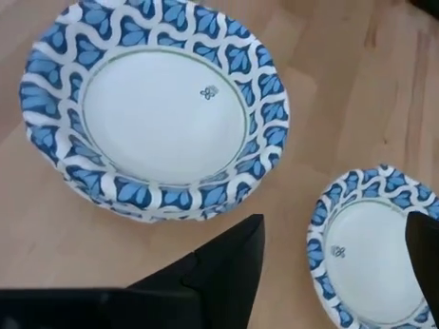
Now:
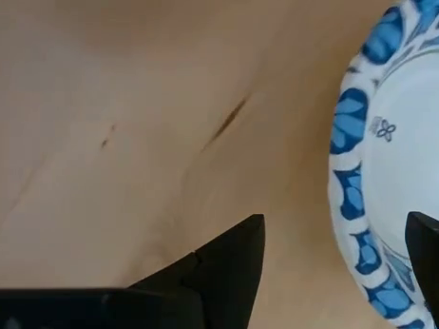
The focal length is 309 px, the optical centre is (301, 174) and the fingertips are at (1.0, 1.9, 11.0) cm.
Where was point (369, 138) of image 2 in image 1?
[330, 258]
